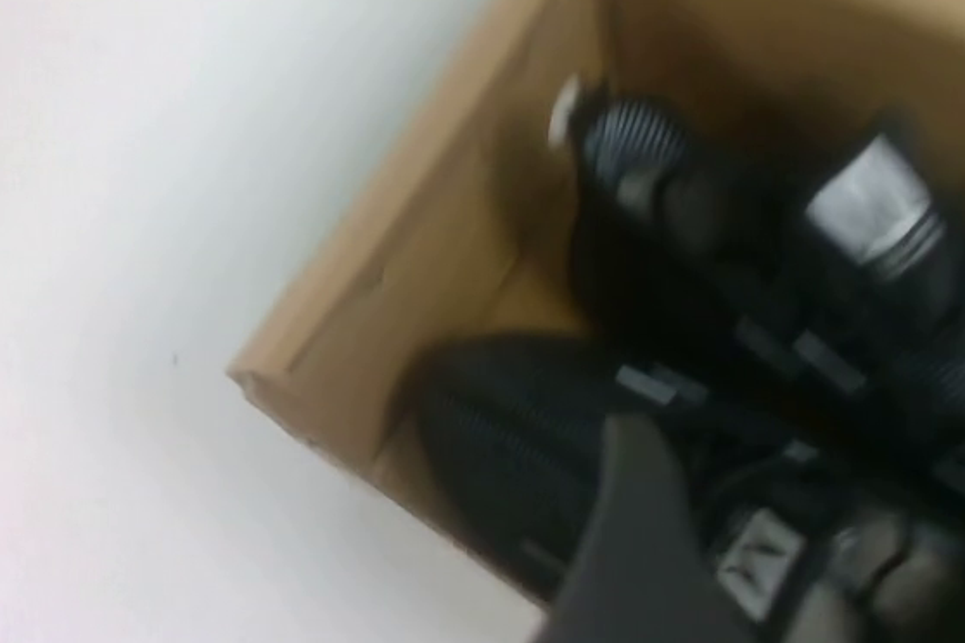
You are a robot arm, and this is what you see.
Operator: is the white tongue tag at (872, 208) over 5 cm wide
Robot: nope
Operator: Quick one: depth of the white tongue tag at (872, 208)? No need to be exact.
Robot: around 33 cm
